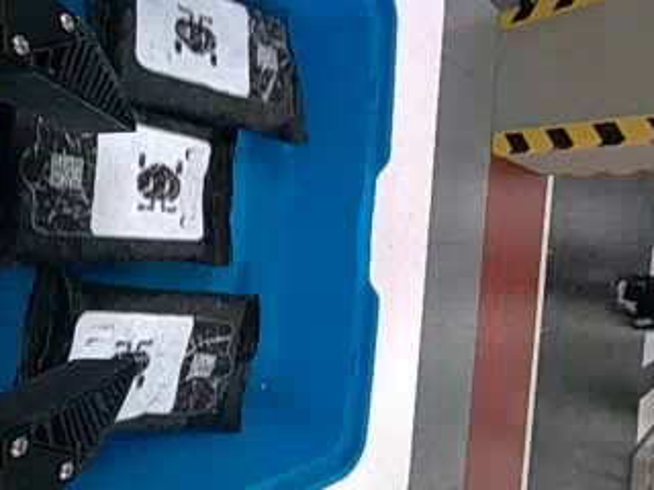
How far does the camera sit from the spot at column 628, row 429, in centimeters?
526.6 centimeters.
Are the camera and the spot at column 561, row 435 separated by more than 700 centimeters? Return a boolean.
False
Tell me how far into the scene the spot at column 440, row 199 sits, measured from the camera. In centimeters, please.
197.1 centimeters.
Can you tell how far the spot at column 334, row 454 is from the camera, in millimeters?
286 millimeters.
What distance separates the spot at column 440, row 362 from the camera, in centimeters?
205.7 centimeters.
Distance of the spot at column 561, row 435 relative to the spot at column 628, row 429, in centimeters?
247.3 centimeters.
